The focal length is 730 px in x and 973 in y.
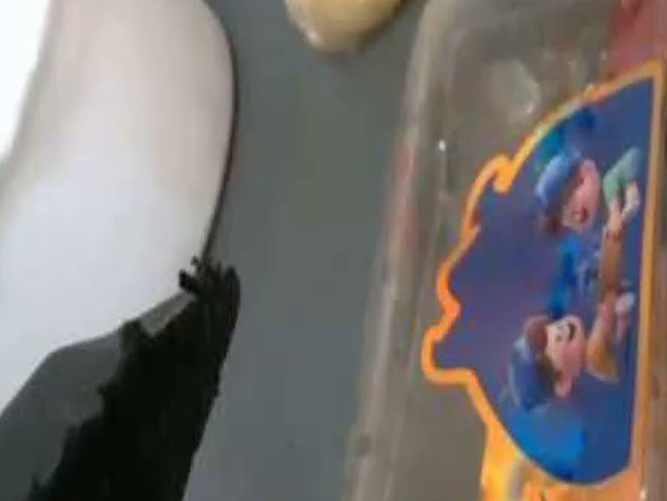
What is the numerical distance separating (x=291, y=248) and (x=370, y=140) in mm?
47

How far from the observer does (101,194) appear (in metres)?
0.298

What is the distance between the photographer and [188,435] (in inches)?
4.61

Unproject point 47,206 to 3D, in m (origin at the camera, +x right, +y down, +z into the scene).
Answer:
(-0.099, -0.011, 0.285)

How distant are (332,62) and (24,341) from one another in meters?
0.141

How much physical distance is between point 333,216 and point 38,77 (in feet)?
0.346

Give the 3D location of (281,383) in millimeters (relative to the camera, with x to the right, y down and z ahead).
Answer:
(-18, 37, 276)

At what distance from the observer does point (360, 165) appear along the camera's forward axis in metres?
0.274

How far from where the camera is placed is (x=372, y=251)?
256 millimetres

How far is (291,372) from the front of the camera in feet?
0.897

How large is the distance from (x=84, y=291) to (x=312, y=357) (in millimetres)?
96

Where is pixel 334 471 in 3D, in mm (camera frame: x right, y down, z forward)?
(1, 54, 240)

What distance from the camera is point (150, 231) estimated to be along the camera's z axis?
1.033ft

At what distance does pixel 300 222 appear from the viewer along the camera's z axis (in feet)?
0.967

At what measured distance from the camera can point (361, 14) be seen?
275mm

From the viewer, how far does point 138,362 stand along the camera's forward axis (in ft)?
0.350

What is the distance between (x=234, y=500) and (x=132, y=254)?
0.282 ft

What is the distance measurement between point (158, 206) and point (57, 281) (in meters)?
0.043
